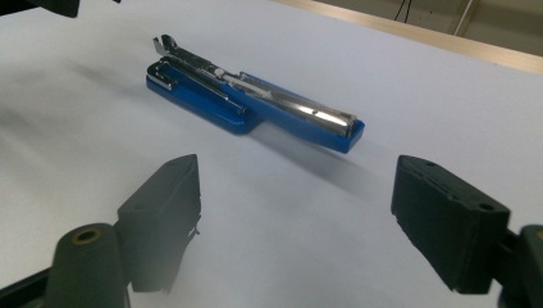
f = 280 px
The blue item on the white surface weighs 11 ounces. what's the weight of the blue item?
11 ounces
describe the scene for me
A blue and shiny metal item lies on a plain white surface, with soft shadows around it. Dark gripper jaws show at the lower left and lower right. A pale wood-coloured edge runs along the top right.
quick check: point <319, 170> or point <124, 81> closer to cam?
Looks like point <319, 170>.
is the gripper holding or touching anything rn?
No, the jaws are open with nothing between them.
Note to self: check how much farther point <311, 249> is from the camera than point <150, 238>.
Point <311, 249> is farther by 4in.
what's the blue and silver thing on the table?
It looks like a blue stapler with metal parts, opened out.
